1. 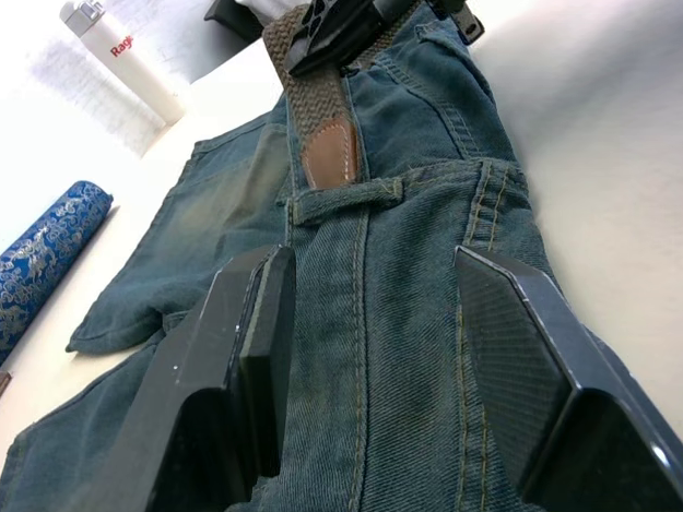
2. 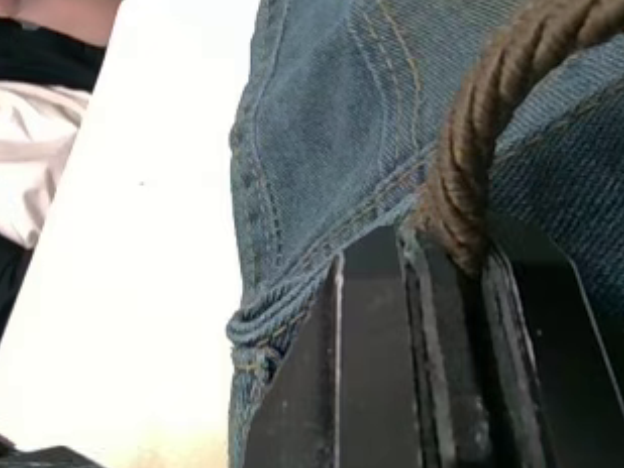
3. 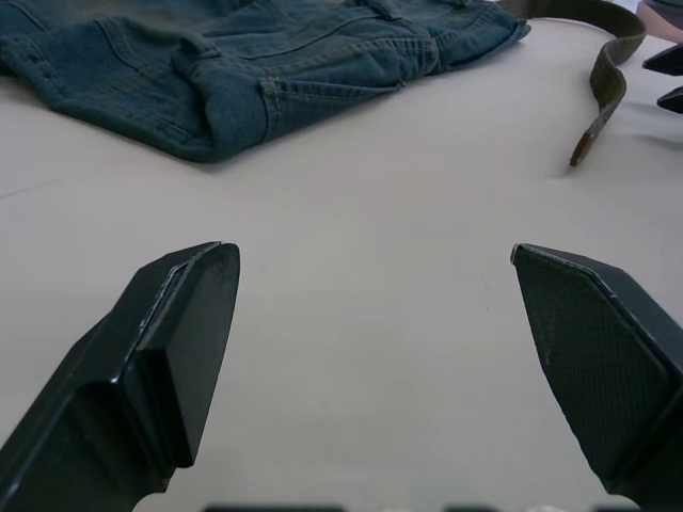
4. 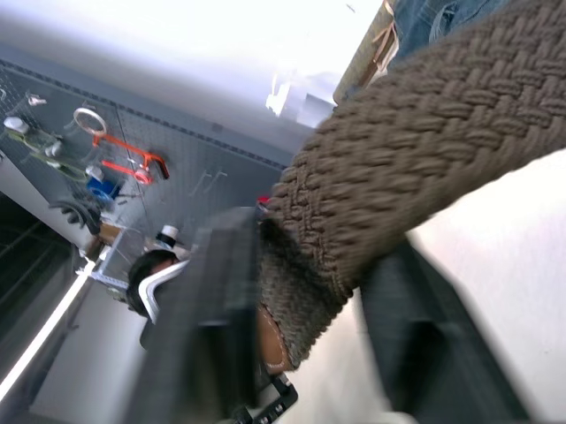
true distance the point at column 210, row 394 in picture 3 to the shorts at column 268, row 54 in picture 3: 319 mm.
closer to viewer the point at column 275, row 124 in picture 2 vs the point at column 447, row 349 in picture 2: The point at column 447, row 349 in picture 2.
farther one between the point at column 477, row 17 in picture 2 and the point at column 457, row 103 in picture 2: The point at column 477, row 17 in picture 2.
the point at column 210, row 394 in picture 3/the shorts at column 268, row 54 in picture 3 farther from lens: The shorts at column 268, row 54 in picture 3.
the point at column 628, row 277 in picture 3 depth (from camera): 72 mm.
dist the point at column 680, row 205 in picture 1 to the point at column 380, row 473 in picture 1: 127 mm.
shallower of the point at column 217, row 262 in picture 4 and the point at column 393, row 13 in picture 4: The point at column 217, row 262 in picture 4.
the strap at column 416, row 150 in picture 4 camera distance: 66 mm.
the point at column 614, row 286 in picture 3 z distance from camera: 69 mm.
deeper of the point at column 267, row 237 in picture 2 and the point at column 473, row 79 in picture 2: The point at column 267, row 237 in picture 2.
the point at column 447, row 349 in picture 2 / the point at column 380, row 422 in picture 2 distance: 10 mm.
